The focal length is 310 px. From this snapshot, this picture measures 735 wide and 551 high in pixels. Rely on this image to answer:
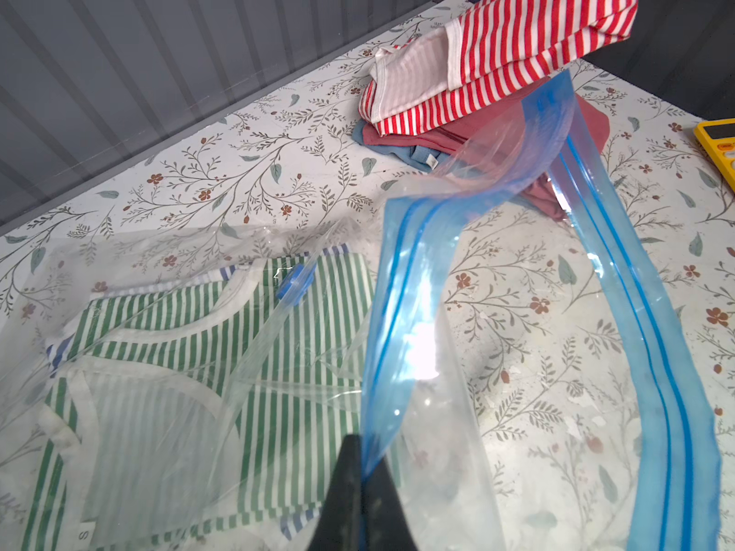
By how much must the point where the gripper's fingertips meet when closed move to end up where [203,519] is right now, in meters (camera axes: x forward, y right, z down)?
(0.132, -0.120, 0.120)

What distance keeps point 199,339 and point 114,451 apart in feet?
0.319

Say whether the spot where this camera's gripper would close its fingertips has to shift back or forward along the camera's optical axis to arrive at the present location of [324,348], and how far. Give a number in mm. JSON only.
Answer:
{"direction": "forward", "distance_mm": 177}

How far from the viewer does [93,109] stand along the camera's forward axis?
37.4 cm

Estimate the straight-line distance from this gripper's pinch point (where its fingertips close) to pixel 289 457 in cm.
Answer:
17.2

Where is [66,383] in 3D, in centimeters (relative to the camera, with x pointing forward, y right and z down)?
(24.5, -24.5, 8.2)

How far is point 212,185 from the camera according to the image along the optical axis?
38.3cm

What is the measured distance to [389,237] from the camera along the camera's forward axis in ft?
0.336

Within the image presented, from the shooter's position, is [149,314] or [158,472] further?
[149,314]

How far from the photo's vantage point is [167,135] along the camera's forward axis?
0.447 metres

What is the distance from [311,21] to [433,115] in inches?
11.49

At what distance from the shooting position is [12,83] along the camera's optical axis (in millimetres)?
316

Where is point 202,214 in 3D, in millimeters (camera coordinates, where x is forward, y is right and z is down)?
(364, -197, -68)

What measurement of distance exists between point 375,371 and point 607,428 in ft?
0.900

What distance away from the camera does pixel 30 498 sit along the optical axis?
0.771 ft

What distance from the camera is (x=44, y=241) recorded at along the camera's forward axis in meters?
0.350

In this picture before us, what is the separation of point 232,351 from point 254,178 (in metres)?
0.210

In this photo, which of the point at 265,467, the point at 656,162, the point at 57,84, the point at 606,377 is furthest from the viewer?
the point at 656,162

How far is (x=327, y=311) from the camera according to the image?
284 millimetres

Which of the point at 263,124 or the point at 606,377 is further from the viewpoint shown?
the point at 263,124

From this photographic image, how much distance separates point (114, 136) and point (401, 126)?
0.382m

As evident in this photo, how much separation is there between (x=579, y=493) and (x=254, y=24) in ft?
2.015

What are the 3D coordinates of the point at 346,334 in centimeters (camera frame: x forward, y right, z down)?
(27.8, -1.9, 5.0)

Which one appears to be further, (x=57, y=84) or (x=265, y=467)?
(x=57, y=84)

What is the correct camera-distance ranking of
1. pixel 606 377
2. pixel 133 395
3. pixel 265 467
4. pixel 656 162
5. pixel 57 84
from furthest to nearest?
pixel 656 162 → pixel 57 84 → pixel 606 377 → pixel 133 395 → pixel 265 467

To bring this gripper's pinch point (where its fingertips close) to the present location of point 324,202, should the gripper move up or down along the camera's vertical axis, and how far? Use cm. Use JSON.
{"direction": "up", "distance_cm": 13.2}

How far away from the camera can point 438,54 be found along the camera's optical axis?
0.318 m
